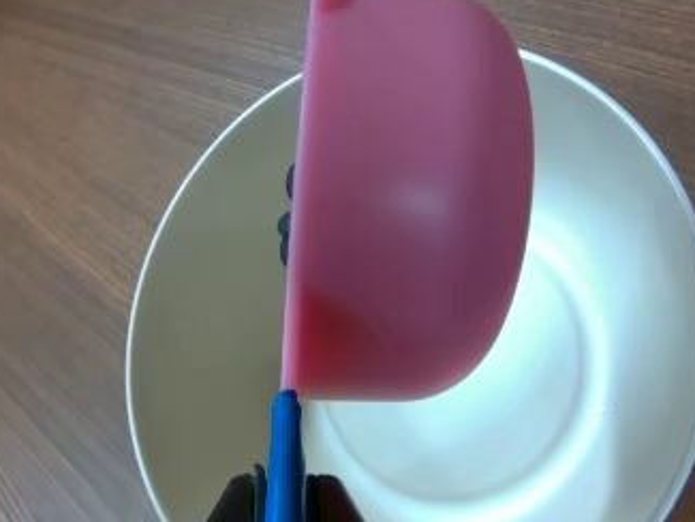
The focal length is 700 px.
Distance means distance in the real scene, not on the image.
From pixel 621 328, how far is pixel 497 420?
0.053 m

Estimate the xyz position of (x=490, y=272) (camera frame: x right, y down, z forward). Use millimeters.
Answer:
(22, 2, 107)

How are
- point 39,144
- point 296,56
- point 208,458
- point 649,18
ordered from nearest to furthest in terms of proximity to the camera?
point 208,458
point 649,18
point 296,56
point 39,144

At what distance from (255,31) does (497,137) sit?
307 millimetres

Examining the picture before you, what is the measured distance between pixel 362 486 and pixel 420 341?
150 millimetres

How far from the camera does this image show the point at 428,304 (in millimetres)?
106

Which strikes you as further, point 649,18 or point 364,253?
point 649,18

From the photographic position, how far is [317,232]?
0.333 ft

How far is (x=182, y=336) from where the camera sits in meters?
0.236

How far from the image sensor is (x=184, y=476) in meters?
0.216

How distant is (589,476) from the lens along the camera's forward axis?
228mm

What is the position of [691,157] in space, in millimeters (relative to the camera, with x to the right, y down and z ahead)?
(123, -37, 259)

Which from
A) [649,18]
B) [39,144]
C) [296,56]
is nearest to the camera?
[649,18]

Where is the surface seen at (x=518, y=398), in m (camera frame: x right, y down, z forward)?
(0.060, 0.048, 0.249)

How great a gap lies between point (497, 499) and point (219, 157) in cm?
14.9

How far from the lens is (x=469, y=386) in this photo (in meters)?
0.258

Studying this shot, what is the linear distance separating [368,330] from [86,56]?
42.1cm

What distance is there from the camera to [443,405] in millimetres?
259

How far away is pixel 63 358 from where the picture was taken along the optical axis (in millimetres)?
387

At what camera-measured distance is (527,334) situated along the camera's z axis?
25.3 centimetres

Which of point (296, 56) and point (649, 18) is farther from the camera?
point (296, 56)

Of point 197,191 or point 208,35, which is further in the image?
point 208,35

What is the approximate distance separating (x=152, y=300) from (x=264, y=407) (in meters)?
0.058
